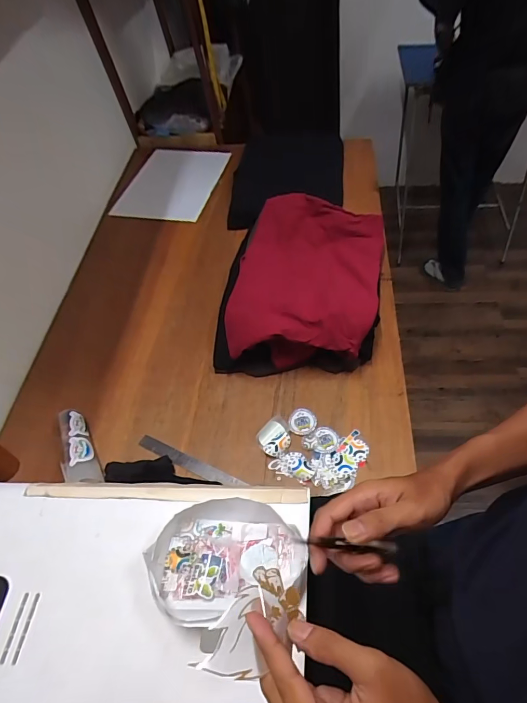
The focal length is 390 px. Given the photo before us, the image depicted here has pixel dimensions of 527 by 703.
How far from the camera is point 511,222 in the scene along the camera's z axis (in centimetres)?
241.4

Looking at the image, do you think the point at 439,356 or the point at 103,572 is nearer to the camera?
the point at 103,572

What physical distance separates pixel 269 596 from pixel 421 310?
2.029 m

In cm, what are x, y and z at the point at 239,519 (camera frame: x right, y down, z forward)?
(-3.5, 24.4, 53.7)

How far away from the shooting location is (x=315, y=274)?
3.356ft

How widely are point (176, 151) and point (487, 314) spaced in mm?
1609

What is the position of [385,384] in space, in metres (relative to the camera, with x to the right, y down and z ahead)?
(0.281, 0.080, 0.861)

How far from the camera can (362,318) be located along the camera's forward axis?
0.889 metres

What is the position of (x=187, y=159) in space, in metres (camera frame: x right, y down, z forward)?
(-0.244, -0.645, 1.611)

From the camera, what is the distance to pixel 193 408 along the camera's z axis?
2.930ft

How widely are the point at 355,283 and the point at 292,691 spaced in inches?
36.92

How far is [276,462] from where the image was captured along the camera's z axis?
77.4 cm

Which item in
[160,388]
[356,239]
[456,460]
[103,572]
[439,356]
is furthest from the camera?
[439,356]

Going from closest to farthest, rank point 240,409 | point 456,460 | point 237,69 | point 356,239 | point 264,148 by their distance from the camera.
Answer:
point 456,460 < point 240,409 < point 356,239 < point 264,148 < point 237,69

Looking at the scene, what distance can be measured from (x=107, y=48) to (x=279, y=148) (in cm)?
75.6

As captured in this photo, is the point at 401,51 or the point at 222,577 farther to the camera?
the point at 401,51

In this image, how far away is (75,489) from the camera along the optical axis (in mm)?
615

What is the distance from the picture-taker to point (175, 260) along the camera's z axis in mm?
1253

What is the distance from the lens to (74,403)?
985 millimetres

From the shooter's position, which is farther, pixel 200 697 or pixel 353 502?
pixel 200 697

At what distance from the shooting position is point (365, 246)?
110.5cm

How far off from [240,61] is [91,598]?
216.7 centimetres

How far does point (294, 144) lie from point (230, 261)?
2.030 ft
